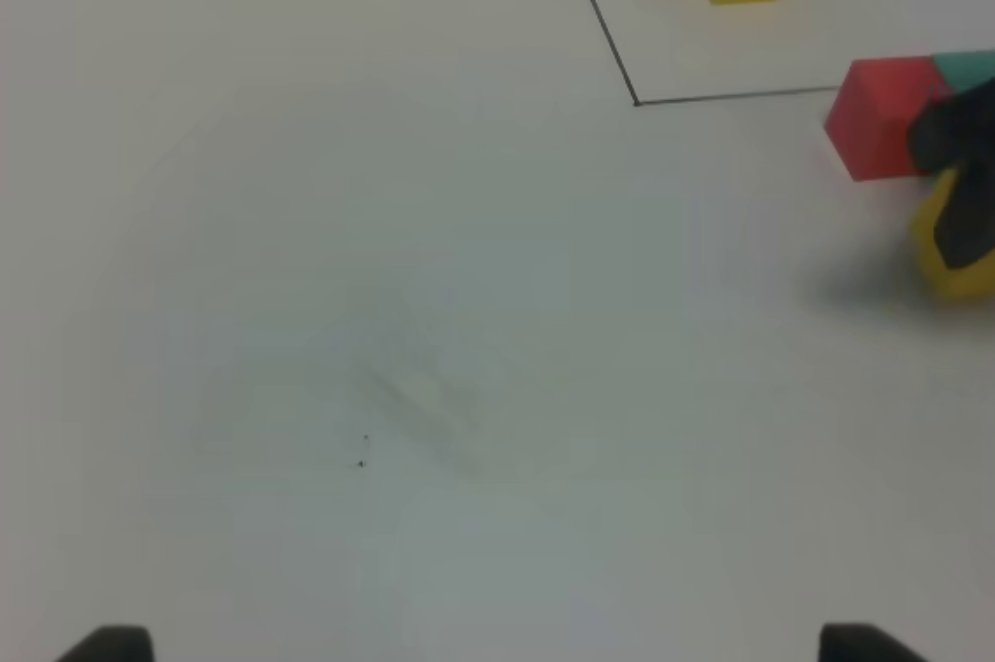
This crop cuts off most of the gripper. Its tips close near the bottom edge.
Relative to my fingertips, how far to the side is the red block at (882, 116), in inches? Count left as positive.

-7.2

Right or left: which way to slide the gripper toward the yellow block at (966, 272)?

right

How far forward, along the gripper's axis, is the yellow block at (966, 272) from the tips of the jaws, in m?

0.338

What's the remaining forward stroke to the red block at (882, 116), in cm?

38.6

